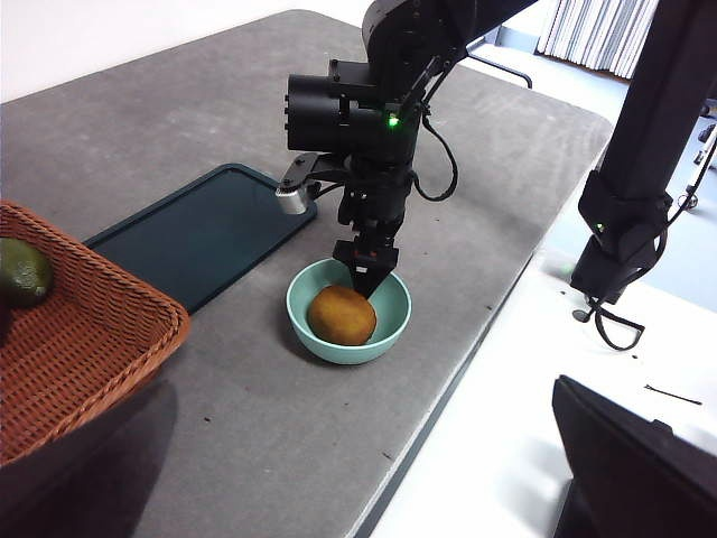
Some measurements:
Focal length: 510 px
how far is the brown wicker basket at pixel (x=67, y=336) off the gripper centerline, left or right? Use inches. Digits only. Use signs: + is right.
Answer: -11.0
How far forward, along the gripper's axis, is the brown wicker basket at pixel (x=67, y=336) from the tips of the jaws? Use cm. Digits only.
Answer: 31.7
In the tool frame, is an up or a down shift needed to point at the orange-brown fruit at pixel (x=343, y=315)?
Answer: down
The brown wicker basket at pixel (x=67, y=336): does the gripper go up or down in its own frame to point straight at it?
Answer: down
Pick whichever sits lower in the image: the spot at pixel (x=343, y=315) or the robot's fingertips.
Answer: The robot's fingertips
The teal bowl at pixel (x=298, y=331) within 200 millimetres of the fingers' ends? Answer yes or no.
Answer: No
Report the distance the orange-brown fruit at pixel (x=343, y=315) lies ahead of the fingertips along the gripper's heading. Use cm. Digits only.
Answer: 33.5
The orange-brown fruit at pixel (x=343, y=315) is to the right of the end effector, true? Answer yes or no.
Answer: No
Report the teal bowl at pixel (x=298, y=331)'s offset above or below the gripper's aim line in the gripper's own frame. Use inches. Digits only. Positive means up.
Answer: -5.8
